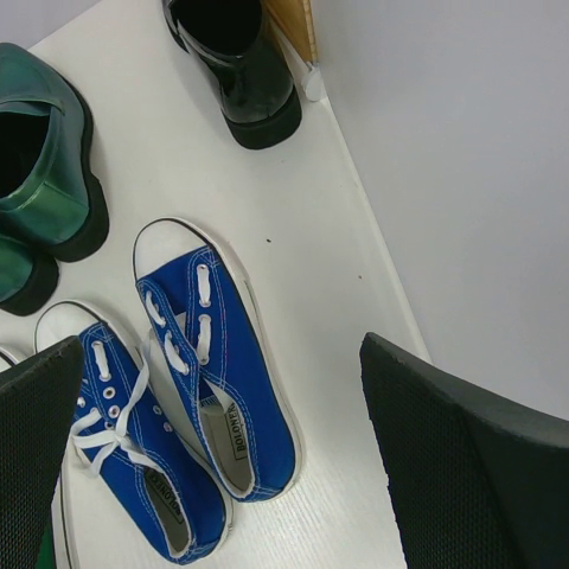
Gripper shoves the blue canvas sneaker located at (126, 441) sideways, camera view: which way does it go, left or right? Left
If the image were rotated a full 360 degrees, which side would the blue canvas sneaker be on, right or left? Left
